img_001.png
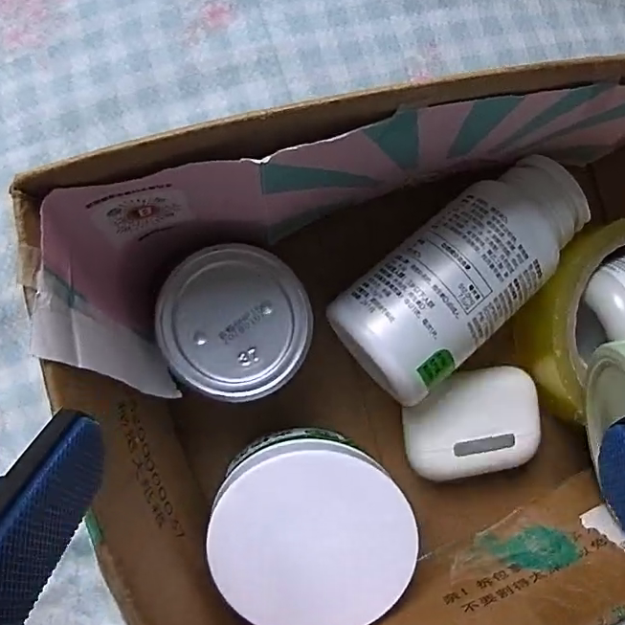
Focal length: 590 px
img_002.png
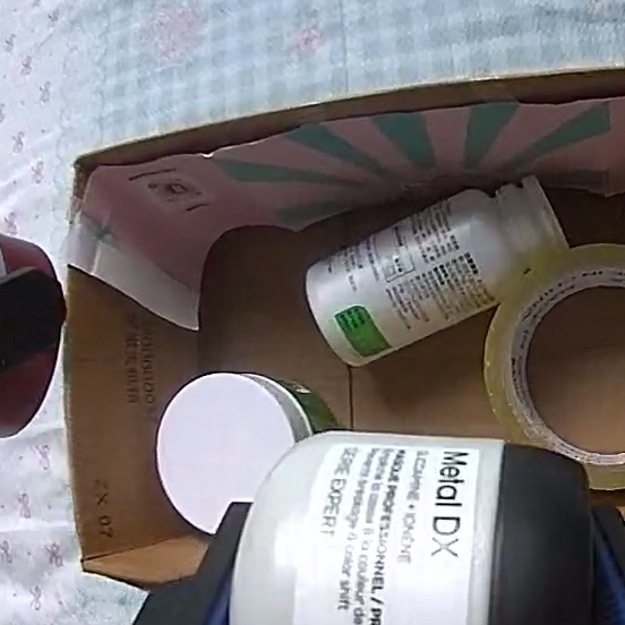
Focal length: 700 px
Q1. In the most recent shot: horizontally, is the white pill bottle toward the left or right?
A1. Right.

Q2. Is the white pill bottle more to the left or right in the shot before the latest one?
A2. Right.

